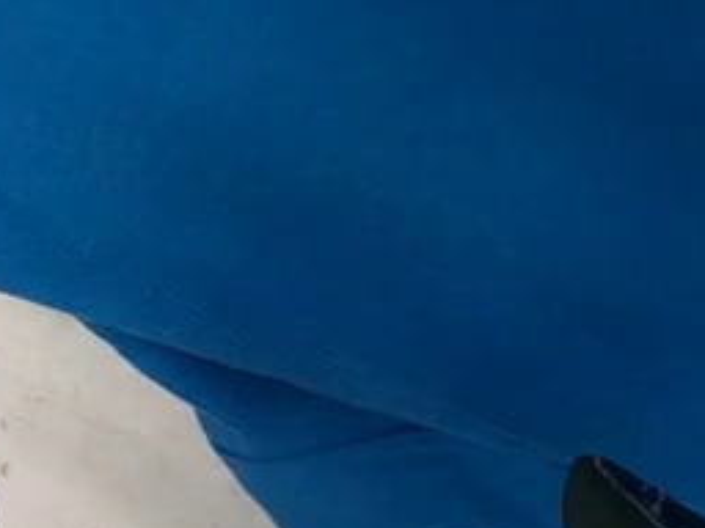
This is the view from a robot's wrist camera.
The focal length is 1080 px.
> Camera distance of pixel (174, 488)? Roughly is fine. Say it as you would aloud.
two hundred thirty-six millimetres
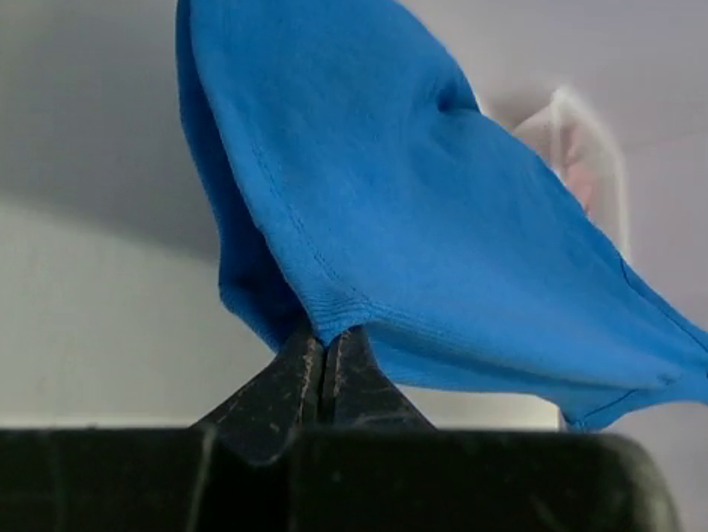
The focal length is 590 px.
> Camera distance of pixel (3, 26)? Roughly is fine. Say it as you would aloud.
three hundred seventy-nine millimetres
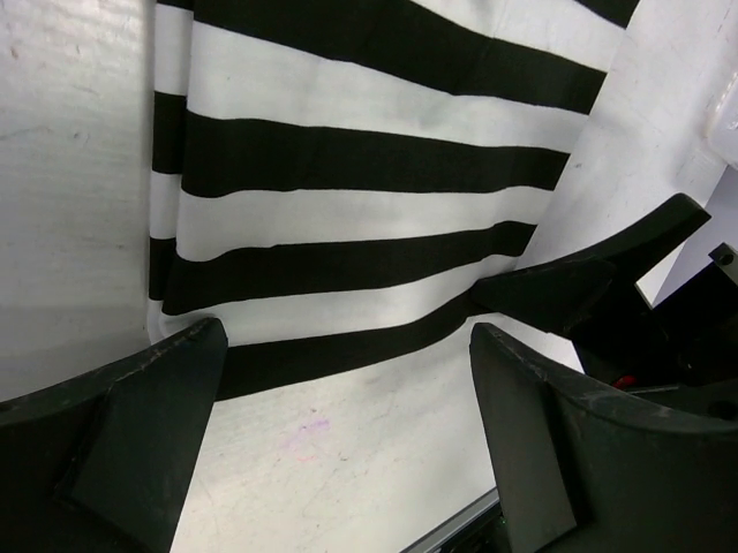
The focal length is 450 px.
> Camera distance of pixel (311, 272)? Roughly is fine. Say it as you would aloud.
one hundred seventy millimetres
